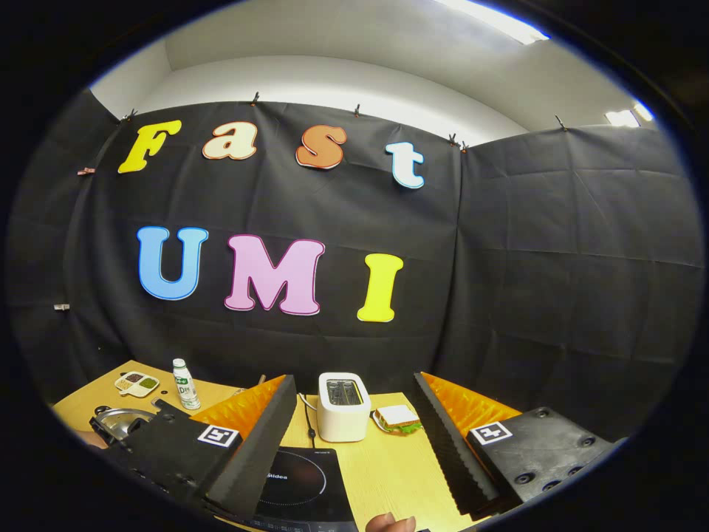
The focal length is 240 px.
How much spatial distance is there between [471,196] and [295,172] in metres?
0.890

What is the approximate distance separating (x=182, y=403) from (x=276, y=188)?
96.7 centimetres

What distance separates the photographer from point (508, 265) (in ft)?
2.888

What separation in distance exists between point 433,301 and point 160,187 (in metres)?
1.382

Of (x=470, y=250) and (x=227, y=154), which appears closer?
(x=227, y=154)

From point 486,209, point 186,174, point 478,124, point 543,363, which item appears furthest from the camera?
point 478,124

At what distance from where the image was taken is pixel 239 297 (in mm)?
842

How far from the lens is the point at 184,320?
0.768 meters

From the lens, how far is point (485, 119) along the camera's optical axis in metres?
1.342

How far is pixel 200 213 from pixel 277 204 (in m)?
0.333

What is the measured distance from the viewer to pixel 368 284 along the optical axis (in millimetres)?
974

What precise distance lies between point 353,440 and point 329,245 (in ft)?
2.544

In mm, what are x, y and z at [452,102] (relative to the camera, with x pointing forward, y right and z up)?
(1281, 742, 1416)

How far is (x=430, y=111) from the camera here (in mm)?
1206

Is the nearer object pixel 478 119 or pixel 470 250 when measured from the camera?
pixel 470 250

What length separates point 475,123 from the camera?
129.7 cm

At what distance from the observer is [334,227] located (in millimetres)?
949

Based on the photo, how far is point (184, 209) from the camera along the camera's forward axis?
778 mm

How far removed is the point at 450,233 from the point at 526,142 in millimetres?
743

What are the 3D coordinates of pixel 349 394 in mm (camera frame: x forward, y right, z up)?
(524, -12, -372)

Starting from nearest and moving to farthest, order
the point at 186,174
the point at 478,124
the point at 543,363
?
the point at 543,363
the point at 186,174
the point at 478,124

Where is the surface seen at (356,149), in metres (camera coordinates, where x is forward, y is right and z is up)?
(0.994, 0.010, 0.620)

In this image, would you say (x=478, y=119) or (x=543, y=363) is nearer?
(x=543, y=363)
